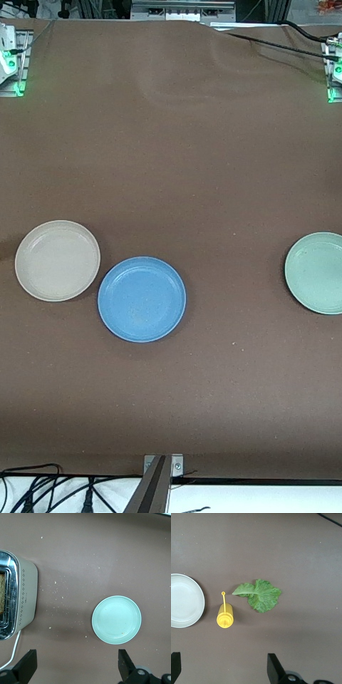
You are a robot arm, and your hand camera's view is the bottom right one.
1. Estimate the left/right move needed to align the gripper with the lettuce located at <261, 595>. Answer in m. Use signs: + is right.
0.107
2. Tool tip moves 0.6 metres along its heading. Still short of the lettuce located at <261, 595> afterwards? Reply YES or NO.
NO
